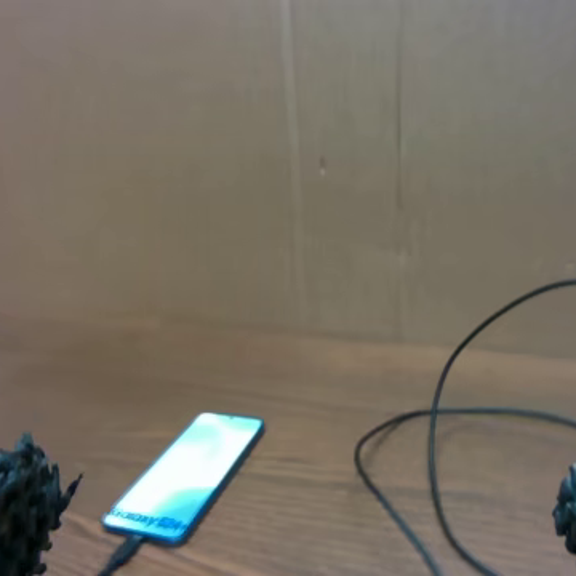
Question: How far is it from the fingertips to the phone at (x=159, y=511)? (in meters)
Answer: I estimate 0.372 metres.

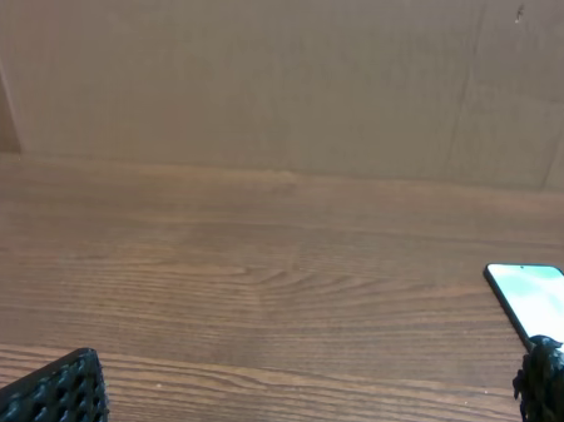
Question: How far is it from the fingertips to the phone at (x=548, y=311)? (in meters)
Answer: I estimate 0.341 metres.

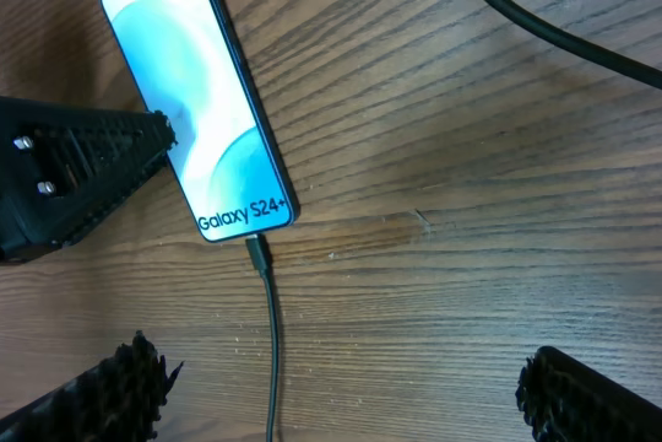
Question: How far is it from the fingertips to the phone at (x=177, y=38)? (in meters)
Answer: I estimate 0.201 metres.

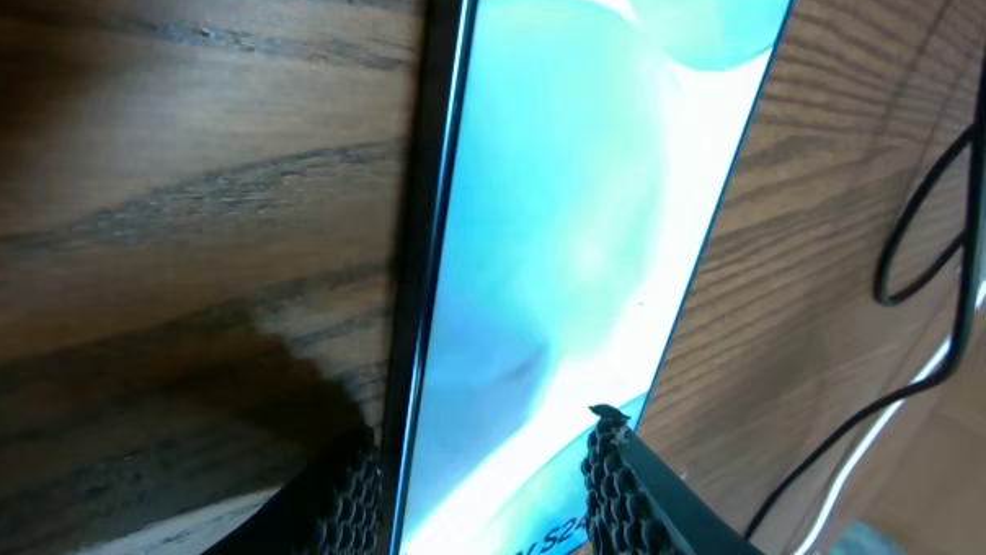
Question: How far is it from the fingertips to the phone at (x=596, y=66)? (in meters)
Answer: I estimate 0.069 metres.

